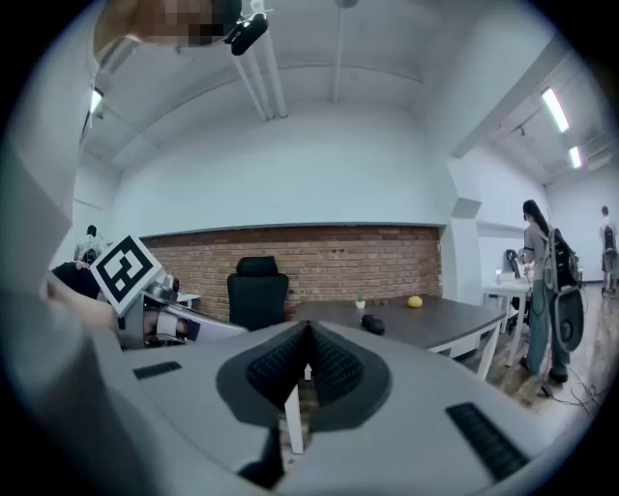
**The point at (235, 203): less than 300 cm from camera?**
yep

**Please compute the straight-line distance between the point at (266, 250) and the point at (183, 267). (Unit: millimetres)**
The distance is about 1039 mm.

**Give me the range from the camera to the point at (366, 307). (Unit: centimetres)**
96.1 cm or so.

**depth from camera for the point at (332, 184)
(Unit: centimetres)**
Maybe 120.7 cm.

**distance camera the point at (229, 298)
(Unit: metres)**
About 1.060 m.

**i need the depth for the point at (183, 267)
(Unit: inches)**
About 51.7 in.

